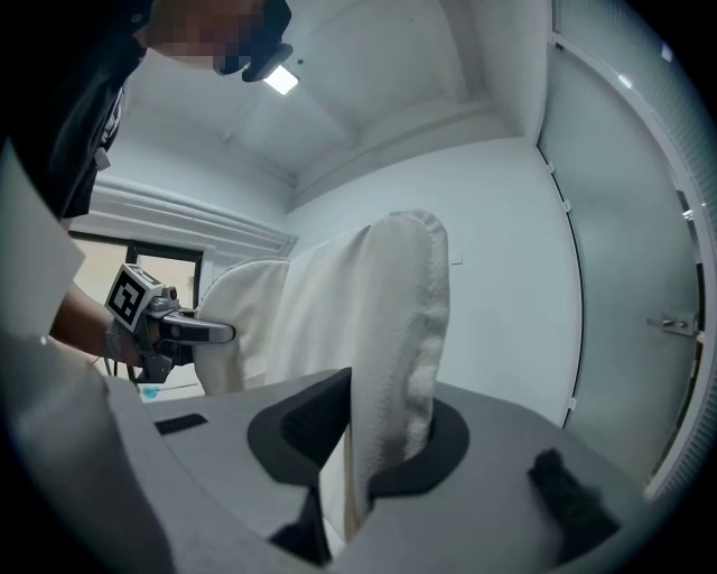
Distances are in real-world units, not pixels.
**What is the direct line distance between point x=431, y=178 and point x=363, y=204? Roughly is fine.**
76 cm.

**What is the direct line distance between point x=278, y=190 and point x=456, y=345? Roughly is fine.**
326 cm.

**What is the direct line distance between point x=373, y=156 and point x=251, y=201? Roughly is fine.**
187 cm.

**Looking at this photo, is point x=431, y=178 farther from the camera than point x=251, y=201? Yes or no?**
No.

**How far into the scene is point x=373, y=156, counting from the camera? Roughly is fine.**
191 cm.

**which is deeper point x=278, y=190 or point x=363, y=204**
Point x=278, y=190.

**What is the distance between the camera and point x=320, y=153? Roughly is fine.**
227 cm.

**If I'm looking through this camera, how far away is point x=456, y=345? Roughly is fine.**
117 cm.

